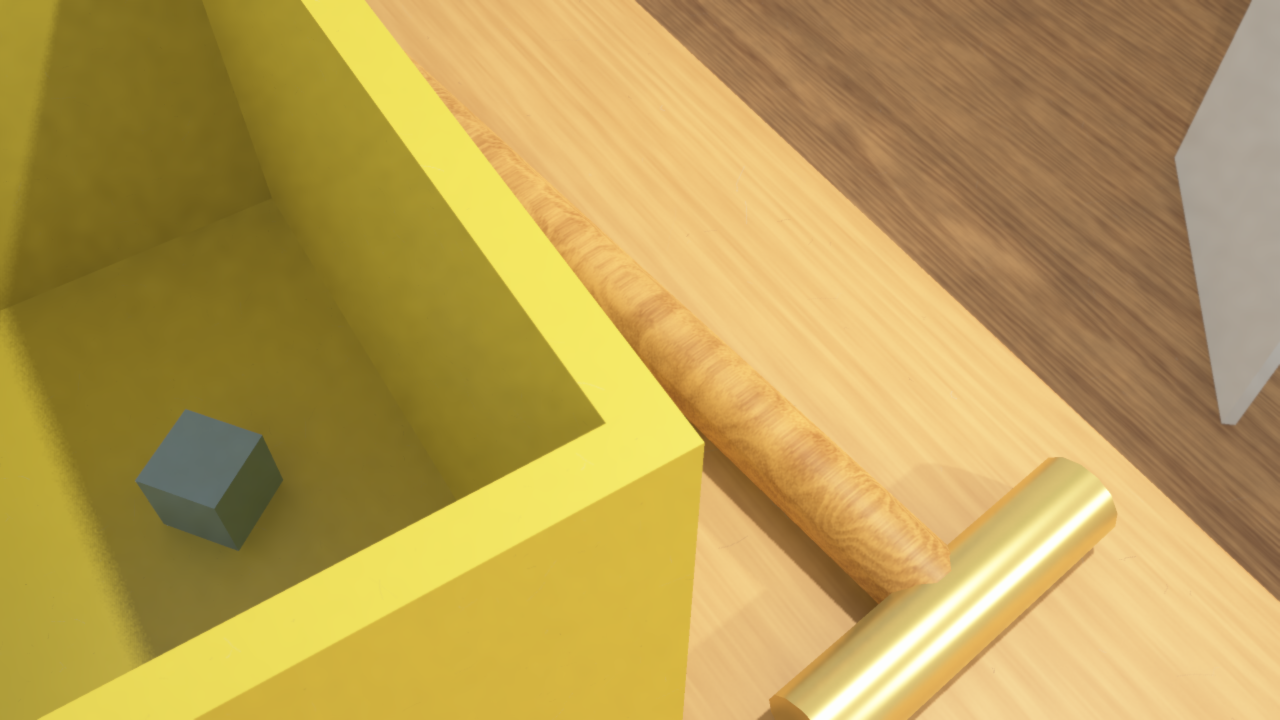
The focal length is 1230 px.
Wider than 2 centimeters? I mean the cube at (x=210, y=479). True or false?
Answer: true
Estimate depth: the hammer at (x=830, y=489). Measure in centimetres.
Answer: ~34.4 centimeters
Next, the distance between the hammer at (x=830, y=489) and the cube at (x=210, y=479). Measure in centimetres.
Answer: ~17.3 centimeters
